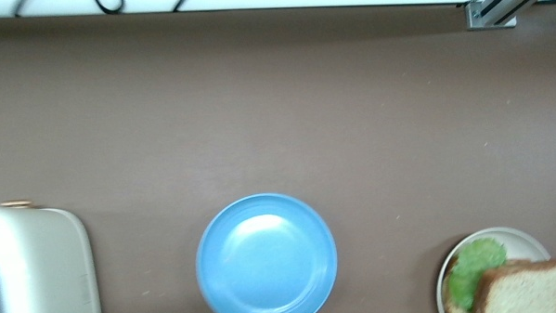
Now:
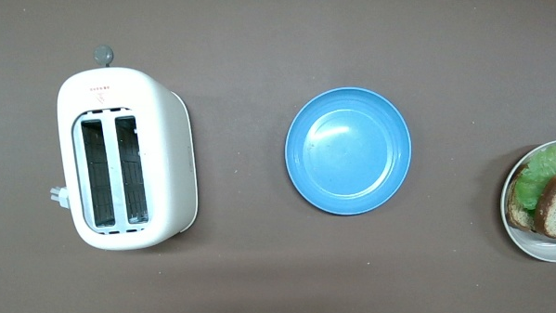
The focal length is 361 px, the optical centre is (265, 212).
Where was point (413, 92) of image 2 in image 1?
[333, 191]
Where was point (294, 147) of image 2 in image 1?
[209, 261]
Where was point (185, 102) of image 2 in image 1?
[81, 220]
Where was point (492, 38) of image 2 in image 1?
[404, 133]
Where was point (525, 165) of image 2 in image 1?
[456, 260]
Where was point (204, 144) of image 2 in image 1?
[107, 264]
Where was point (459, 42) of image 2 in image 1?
[373, 138]
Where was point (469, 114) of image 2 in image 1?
[392, 209]
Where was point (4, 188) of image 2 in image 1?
out of view
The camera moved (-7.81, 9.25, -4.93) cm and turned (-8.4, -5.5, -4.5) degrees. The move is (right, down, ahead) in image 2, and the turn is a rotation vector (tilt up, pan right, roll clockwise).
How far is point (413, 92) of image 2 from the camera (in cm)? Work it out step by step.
Match in image 1: (333, 191)
Lens distortion: small
Without the rotation = (333, 191) rotated by (8.4, 5.5, 4.5) degrees = (375, 143)
Disparity in y = 143 − 92 = 51 px
Pixels from centre = 143 − 212 = -69 px
Depth = (focal length × move down − pixels from centre × move ahead) ÷ disparity = (361 × 9.25 − (-69) × (-4.93)) ÷ 51 = (3339.25 − 340.17) ÷ 51 = 2999.08 ÷ 51 = 58.8 cm
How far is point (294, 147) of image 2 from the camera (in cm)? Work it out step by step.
Match in image 1: (209, 261)
Lens distortion: small
Without the rotation = (209, 261) rotated by (8.4, 5.5, 4.5) degrees = (243, 204)
Disparity in y = 204 − 147 = 57 px
Pixels from centre = 204 − 212 = -8 px
Depth = (focal length × move down − pixels from centre × move ahead) ÷ disparity = (361 × 9.25 − (-8) × (-4.93)) ÷ 57 = (3339.25 − 39.44) ÷ 57 = 3299.81 ÷ 57 = 57.9 cm
